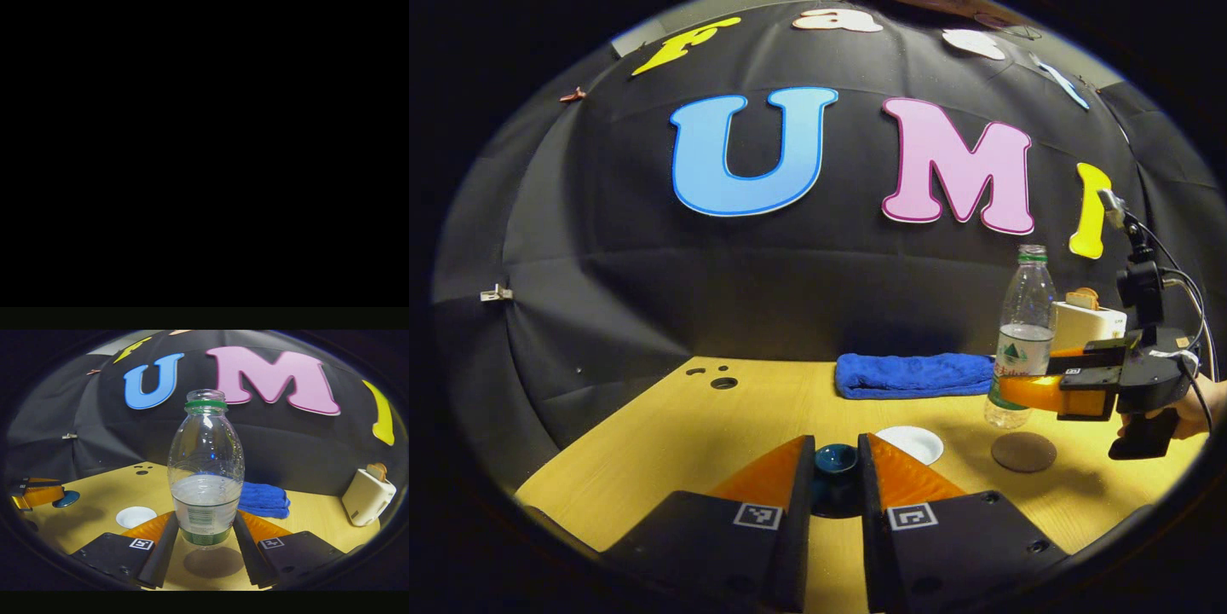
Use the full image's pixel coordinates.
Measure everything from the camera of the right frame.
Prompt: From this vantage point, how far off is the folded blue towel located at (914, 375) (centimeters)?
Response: 50.9

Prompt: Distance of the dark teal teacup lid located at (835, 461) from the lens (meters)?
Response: 0.114

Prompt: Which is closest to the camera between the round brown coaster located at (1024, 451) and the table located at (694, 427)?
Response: round brown coaster

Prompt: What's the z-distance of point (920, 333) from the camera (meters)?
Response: 0.573

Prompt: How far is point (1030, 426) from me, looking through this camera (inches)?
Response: 11.2

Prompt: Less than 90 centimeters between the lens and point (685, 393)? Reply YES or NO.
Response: YES

